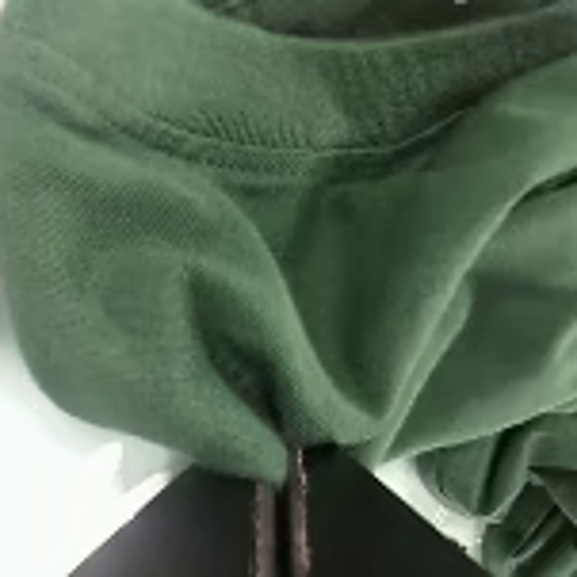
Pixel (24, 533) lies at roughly 20 centimetres from the camera.
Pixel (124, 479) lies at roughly 21 centimetres from the camera.
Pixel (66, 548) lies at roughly 21 centimetres from the camera.
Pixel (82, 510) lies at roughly 20 centimetres from the camera.
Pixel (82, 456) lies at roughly 20 centimetres from the camera.
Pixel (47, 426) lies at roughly 19 centimetres from the camera.
